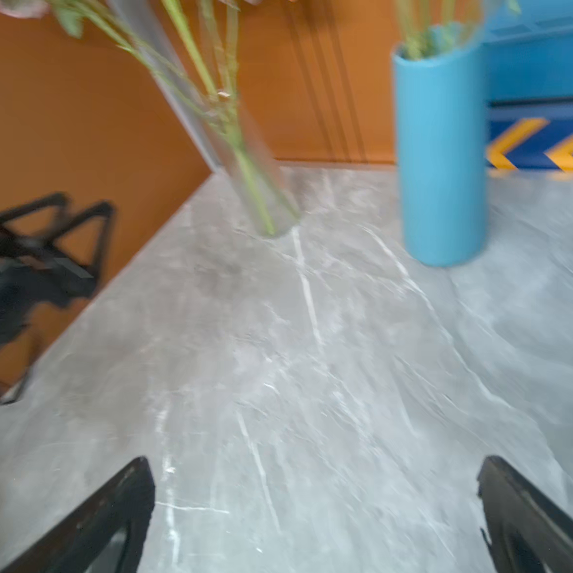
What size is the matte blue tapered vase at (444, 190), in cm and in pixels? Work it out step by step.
Real span ≈ 20.4 cm
Endpoints: (439, 56), (448, 265)
Span in pixels = √((448 − 439)² + (265 − 56)²) = 209 px
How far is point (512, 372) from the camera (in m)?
0.307
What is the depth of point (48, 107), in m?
0.579
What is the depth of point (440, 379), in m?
0.326
